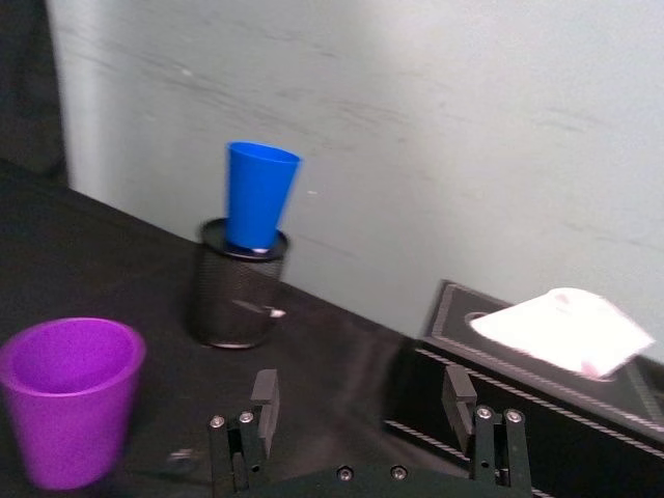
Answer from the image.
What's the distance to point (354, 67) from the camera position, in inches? I'd say 26.4 in.
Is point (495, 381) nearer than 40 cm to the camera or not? Yep.
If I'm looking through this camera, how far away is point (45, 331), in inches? Point (45, 331) sits about 9.0 in away.
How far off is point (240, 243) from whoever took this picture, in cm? About 35.4 cm from the camera.
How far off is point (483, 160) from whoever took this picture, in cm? Roughly 63.1 cm.
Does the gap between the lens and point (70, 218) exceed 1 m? Nope.
